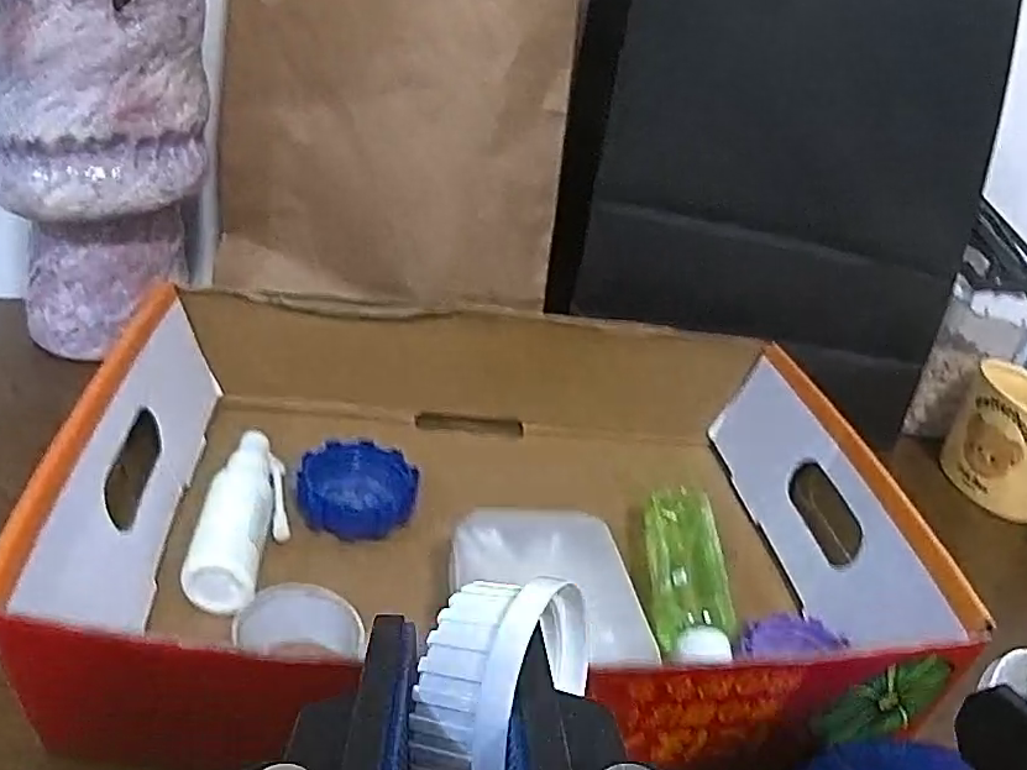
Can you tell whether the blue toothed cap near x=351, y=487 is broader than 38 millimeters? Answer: yep
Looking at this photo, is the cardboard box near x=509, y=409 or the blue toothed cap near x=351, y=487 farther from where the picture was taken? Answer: the cardboard box
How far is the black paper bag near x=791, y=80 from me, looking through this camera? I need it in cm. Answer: 34.9 centimeters
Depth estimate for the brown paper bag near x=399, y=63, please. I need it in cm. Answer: 38.5 centimeters
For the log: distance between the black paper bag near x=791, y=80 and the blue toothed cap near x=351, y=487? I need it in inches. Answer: 12.2 inches
